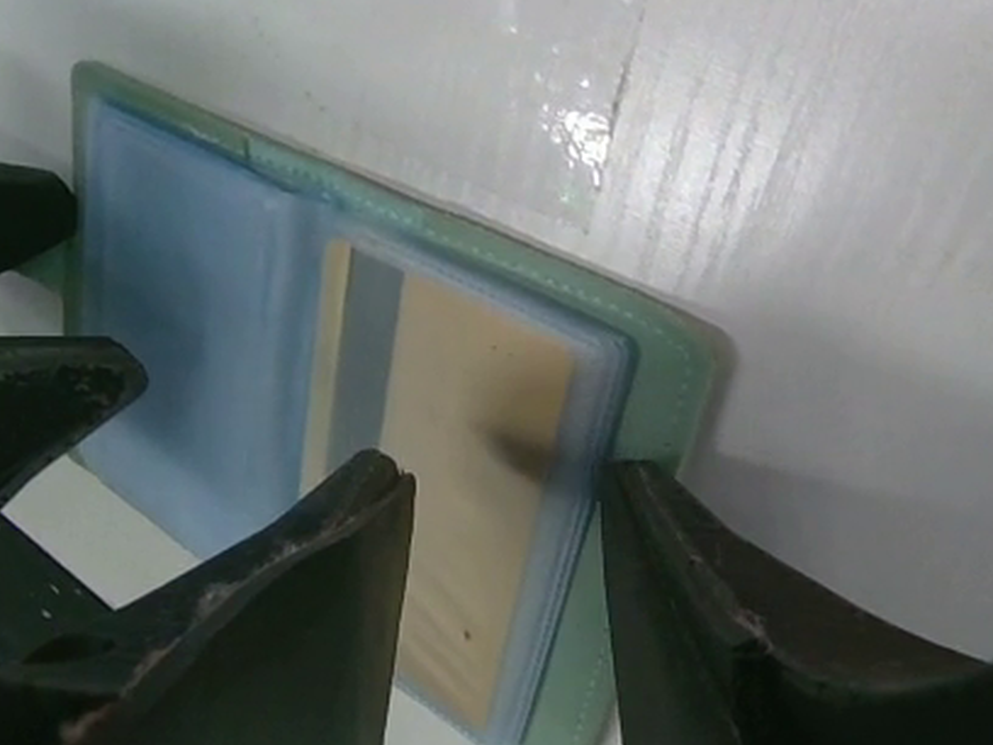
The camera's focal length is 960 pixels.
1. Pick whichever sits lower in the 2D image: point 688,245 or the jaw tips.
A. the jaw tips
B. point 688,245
A
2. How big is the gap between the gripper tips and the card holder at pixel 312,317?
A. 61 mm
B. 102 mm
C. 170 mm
A
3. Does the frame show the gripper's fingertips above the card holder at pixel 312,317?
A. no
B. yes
A
